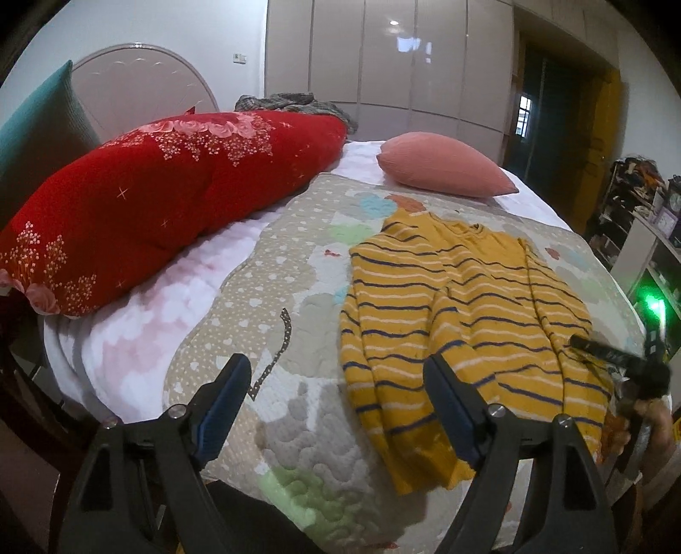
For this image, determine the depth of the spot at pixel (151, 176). about 11 inches
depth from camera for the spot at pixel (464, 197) about 26 inches
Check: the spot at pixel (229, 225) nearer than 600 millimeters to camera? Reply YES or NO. YES
